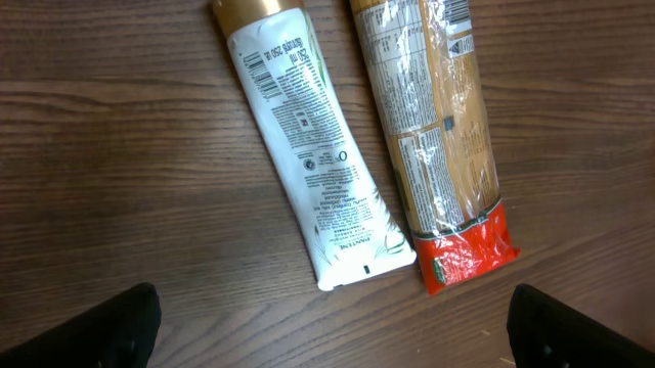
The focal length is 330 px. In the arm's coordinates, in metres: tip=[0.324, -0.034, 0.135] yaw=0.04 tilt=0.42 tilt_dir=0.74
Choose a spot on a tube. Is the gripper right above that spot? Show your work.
Tube: pixel (355, 241)
Spot straight below the gripper: (259, 195)
Offset right in the image ~ 0.058 m
Offset up in the image ~ -0.027 m
Image right, in the arm's axes = (cos(yaw), sin(yaw)) = (cos(0.04), sin(0.04)) = (0.999, 0.040)
Image up, in the arm's axes = (-sin(yaw), cos(yaw)) = (-0.040, 0.999)
Move = offset right * image right + offset up * image up = 0.058 * (0.999, 0.040) + (-0.027) * (-0.040, 0.999) = (0.059, -0.025) m
New position = tip + move = (0.324, -0.034) + (0.059, -0.025) = (0.383, -0.059) m
Distance to move = sqrt(0.059**2 + (-0.025)**2) = 0.064 m
Lined up (within 0.02 m)? 0.064 >= 0.02, so no
